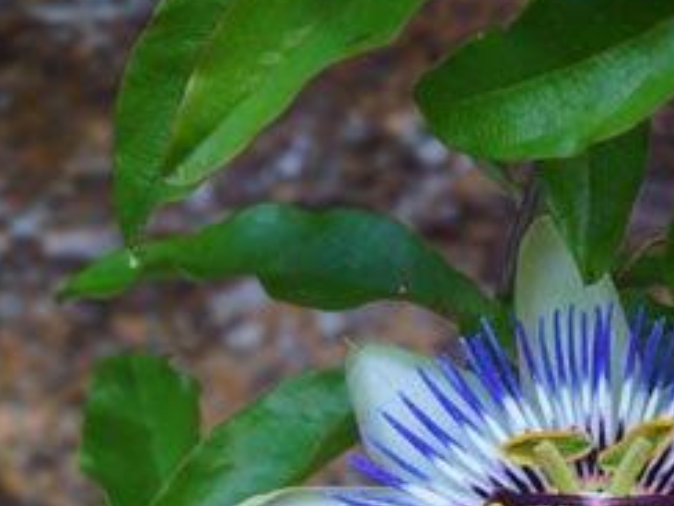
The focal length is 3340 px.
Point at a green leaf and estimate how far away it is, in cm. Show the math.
Position in the image: (302, 264)
Opposite edges: (70, 280), (490, 302)
Span in the image = sqrt((490 - 70)^2 + (302 - 280)^2) = 421 px
Actual span: about 5.2 cm
Distance = focal length * actual span / span in the image = 3340 * 5.2 / 421 = 41.3 cm
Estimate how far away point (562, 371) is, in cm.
38.3
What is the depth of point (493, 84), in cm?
35.7
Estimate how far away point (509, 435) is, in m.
0.381
